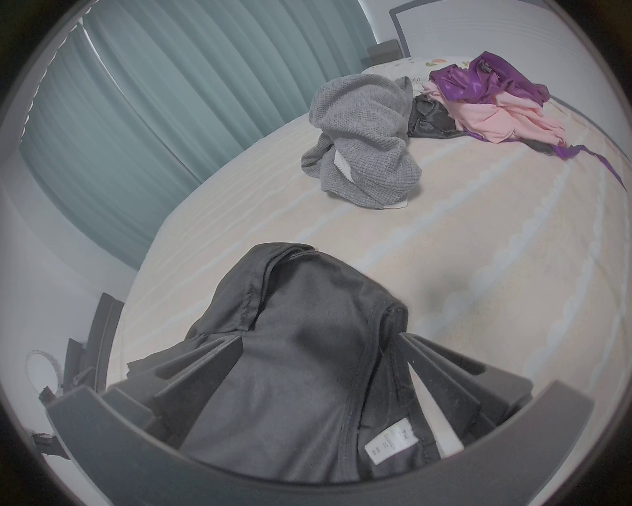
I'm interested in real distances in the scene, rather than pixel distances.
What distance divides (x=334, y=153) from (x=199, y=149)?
1314mm

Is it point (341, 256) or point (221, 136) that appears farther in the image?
point (221, 136)

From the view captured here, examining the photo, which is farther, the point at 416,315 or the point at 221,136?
the point at 221,136

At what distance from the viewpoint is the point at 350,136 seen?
0.565ft

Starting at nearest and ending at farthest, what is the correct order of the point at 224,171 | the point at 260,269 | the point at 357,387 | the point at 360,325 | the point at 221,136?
the point at 357,387
the point at 360,325
the point at 260,269
the point at 224,171
the point at 221,136

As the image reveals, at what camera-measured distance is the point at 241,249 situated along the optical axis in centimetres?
25.1

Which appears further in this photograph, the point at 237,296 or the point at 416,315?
the point at 237,296

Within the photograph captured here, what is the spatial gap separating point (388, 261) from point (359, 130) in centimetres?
13.4

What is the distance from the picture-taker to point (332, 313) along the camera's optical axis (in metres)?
0.128

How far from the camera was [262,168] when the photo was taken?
1.467ft

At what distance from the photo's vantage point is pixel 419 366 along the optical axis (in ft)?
0.210

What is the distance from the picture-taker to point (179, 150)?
92.9cm

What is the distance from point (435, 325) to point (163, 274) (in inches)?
23.35

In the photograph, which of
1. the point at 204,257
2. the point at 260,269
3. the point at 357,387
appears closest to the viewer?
the point at 357,387

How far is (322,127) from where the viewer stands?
0.196 m

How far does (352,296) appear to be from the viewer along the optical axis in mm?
132

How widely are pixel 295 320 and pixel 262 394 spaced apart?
6.7cm

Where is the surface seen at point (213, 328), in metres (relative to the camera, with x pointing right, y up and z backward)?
(-0.116, -0.084, -0.166)

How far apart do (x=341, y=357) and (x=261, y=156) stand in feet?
2.111

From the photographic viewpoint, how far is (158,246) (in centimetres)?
61.9

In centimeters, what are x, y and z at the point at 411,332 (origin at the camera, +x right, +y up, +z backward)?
(6.8, -5.6, -10.5)

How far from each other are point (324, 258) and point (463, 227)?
0.135 meters

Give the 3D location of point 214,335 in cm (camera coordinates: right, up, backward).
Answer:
(-11.5, -9.3, -16.5)
